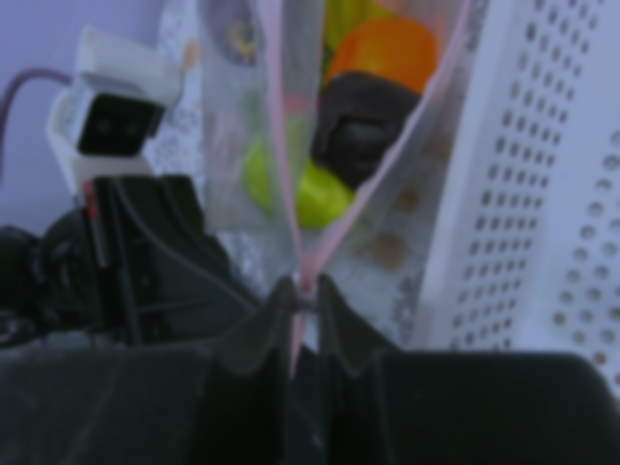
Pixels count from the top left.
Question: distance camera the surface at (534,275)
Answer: 0.206 meters

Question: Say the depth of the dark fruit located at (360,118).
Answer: 0.184 meters

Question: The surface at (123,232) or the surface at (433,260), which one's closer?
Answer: the surface at (433,260)

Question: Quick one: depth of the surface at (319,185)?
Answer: 0.214 meters

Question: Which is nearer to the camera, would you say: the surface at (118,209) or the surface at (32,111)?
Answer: the surface at (118,209)

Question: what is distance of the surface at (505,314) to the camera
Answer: 0.202 meters

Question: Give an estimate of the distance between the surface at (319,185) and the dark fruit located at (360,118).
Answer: 0.046 meters

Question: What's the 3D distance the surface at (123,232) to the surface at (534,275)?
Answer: 0.221 meters

